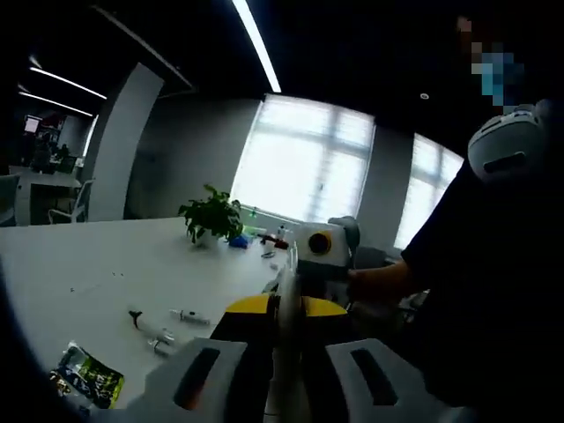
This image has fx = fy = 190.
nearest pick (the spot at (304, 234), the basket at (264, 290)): no basket in this image
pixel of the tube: (284, 352)
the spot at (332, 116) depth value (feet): 8
